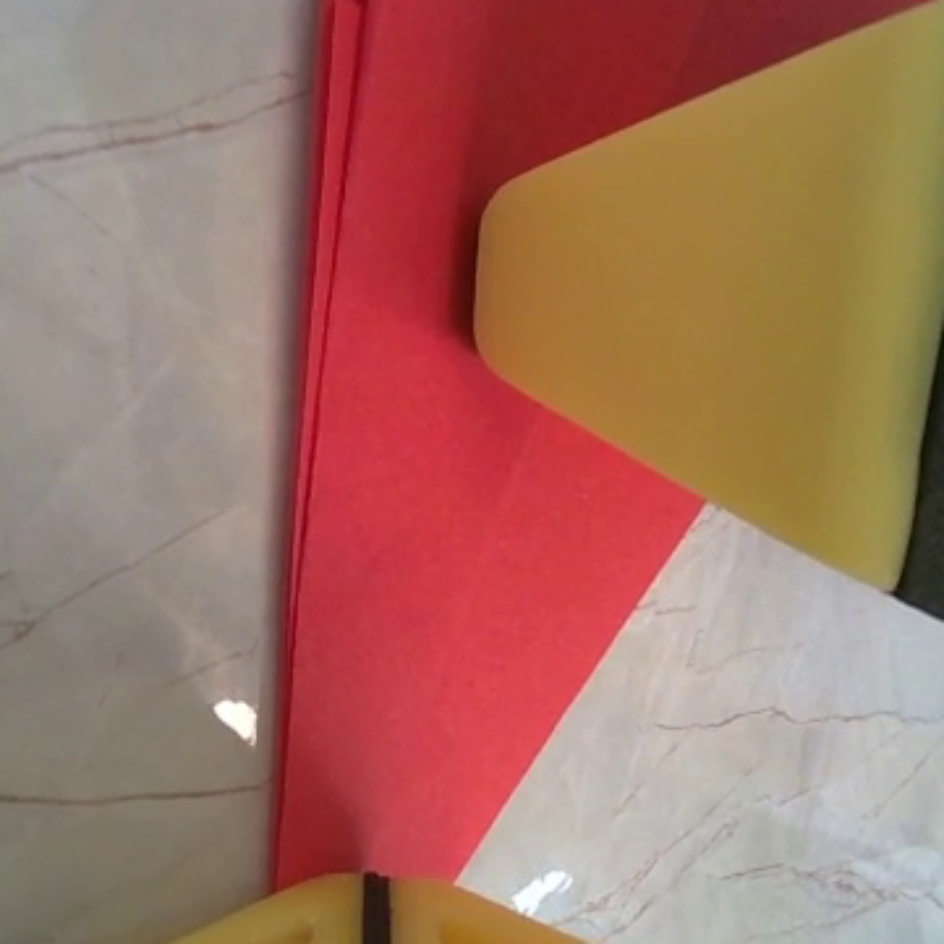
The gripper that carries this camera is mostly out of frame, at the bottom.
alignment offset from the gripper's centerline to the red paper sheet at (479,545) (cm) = right: 0.9 / up: 3.2
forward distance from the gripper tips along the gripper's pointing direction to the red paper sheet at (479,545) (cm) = 1.6
